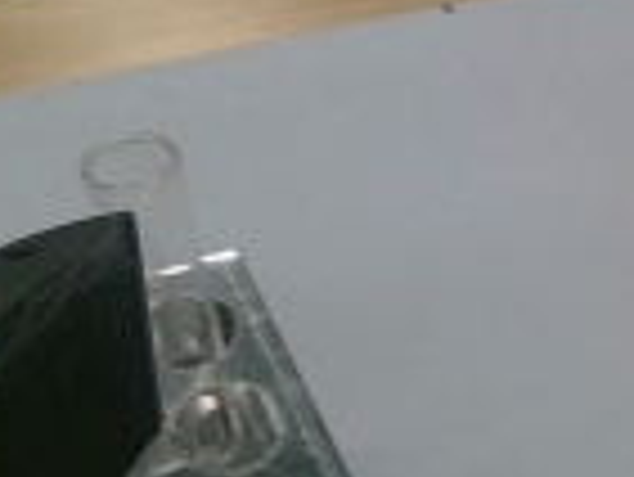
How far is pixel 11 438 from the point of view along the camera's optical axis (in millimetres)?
74

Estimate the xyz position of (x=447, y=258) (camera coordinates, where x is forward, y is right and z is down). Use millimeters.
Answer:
(304, 41, 6)

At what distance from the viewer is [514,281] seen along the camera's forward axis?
29.8 centimetres

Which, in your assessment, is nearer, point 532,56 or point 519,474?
point 519,474

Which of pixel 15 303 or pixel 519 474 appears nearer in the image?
pixel 15 303

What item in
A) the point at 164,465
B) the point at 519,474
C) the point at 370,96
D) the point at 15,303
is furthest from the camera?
the point at 370,96

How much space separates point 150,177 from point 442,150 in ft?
0.634

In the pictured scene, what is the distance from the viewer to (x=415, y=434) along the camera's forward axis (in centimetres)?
25.9

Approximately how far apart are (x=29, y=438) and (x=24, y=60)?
34.8cm

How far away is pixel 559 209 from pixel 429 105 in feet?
0.221

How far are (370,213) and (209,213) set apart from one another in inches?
1.96

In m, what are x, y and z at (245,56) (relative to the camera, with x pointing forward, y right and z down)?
(0.375, -0.025, -0.068)

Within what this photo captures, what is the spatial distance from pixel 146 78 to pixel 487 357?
0.165 metres

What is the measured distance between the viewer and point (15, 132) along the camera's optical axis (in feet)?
1.120

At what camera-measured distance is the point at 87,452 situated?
8.3 cm

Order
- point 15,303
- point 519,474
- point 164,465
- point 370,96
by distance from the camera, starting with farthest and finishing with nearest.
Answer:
point 370,96, point 519,474, point 164,465, point 15,303

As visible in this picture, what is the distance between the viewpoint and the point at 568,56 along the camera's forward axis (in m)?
0.383

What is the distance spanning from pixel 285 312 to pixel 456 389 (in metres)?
0.054

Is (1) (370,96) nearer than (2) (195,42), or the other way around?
(1) (370,96)

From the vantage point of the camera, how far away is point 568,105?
0.361 m

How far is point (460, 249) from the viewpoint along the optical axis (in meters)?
0.307

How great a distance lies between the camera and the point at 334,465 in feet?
0.559

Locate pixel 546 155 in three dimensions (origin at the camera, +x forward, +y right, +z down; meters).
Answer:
(0.340, 0.082, -0.030)
